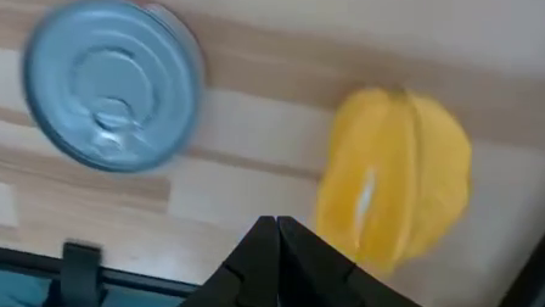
range the spot at (534,72) to the yellow ribbed fruit at (398,177) - 10.3 centimetres
proximity winner the spot at (96,266) vs the yellow ribbed fruit at (398,177) - the yellow ribbed fruit at (398,177)
the spot at (468,306) depth - 27.8 centimetres
camera depth of the spot at (77,247) - 25.4 centimetres
